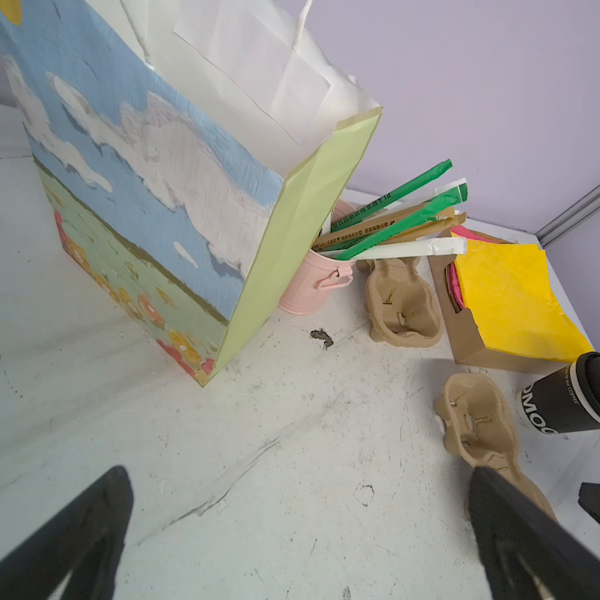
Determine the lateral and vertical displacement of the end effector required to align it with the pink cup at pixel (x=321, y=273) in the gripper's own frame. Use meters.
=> 0.022 m to the right and 0.055 m down
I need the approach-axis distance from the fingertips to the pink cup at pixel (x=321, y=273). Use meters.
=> roughly 0.271 m
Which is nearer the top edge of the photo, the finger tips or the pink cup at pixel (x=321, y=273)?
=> the pink cup at pixel (x=321, y=273)
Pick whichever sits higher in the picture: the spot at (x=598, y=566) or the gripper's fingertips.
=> the gripper's fingertips
